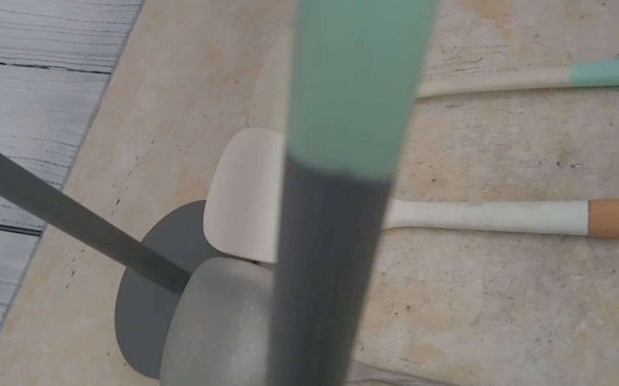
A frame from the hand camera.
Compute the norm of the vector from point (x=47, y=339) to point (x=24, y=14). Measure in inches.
14 inches.

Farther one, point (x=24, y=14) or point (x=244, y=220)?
Point (x=24, y=14).

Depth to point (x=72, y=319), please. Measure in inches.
14 inches.

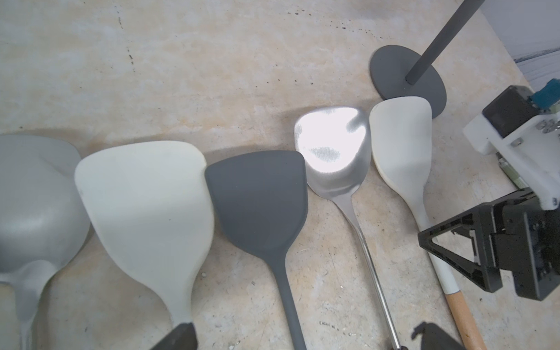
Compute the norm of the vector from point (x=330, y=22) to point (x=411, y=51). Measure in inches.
6 inches.

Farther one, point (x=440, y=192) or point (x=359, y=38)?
Point (x=359, y=38).

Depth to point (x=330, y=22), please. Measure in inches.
15 inches.

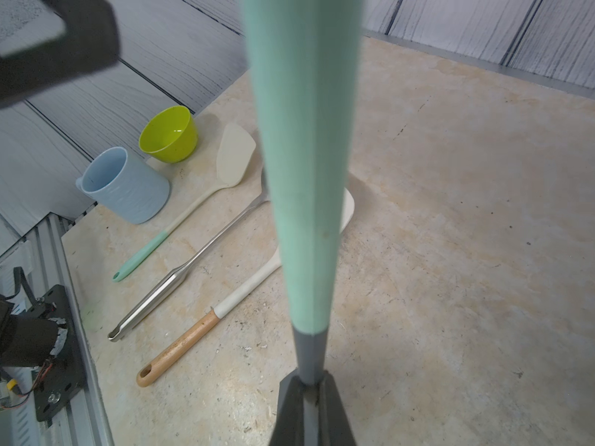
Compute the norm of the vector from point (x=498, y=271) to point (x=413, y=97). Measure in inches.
11 inches.

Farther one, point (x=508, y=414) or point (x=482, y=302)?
Point (x=482, y=302).

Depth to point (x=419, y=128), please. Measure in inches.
14 inches.

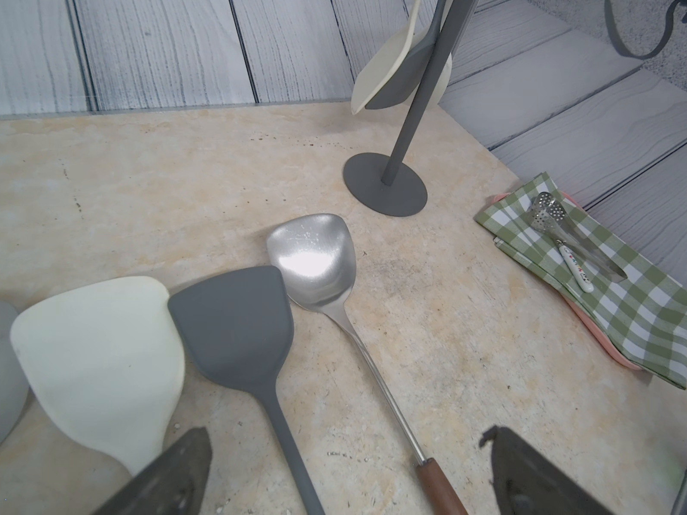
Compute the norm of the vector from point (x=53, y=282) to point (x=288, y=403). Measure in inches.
9 inches.

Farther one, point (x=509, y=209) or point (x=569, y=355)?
Point (x=509, y=209).

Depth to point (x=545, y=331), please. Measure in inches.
15 inches.

